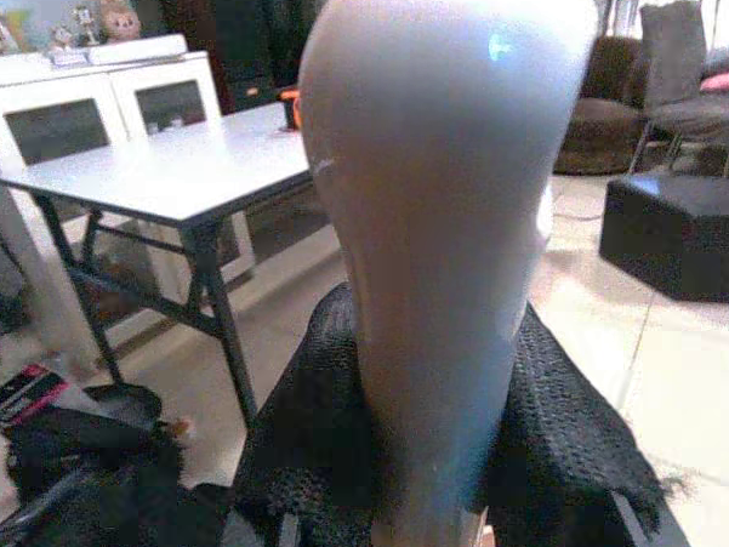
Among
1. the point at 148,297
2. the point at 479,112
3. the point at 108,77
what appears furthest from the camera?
the point at 108,77

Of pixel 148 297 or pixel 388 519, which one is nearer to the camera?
pixel 388 519

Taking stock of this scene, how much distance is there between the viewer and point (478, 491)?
0.069 m

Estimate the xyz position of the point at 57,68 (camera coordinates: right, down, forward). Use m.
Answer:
(-0.802, -0.536, 1.308)

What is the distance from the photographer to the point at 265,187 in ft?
2.459

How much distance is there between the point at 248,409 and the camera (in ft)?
2.902

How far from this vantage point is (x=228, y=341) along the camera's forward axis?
814mm

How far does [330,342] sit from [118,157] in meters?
1.151

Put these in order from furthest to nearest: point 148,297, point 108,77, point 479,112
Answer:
point 108,77, point 148,297, point 479,112

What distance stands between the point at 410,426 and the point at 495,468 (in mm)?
16

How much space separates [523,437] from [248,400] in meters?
0.869

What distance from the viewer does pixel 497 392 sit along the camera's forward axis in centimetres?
6.0

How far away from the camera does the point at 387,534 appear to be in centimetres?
7.7

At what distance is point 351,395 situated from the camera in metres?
0.065

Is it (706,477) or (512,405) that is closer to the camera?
(512,405)

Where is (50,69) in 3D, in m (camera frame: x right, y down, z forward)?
(-0.813, -0.528, 1.297)

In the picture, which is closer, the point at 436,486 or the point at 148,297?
the point at 436,486

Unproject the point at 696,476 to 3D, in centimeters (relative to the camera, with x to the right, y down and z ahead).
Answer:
(65.7, 40.1, 96.1)

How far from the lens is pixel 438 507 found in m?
0.069

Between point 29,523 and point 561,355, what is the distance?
3.428ft

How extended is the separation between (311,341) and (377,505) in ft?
0.084

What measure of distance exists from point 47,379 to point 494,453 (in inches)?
43.11

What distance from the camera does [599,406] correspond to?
2.53 inches
